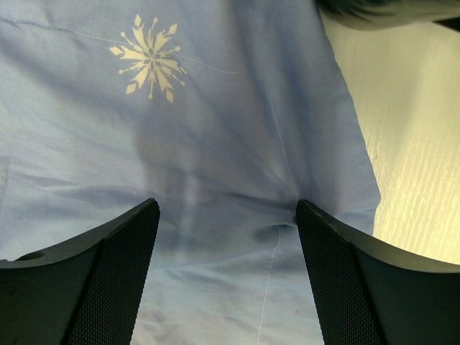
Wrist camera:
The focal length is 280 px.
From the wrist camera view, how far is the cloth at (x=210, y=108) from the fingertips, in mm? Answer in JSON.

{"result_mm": 51}

